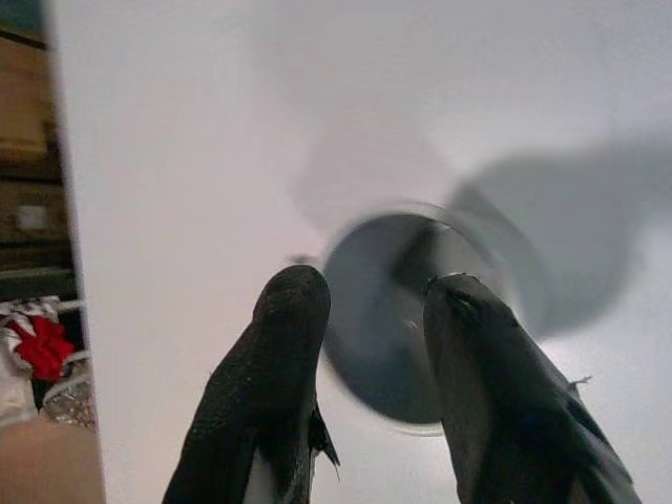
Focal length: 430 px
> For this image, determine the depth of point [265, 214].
30.7cm
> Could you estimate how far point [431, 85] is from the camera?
22.5cm
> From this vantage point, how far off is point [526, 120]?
19.9cm
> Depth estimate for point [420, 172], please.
23.2cm
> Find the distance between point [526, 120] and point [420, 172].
5.8cm
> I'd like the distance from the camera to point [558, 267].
19.9cm
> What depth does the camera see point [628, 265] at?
18.3cm
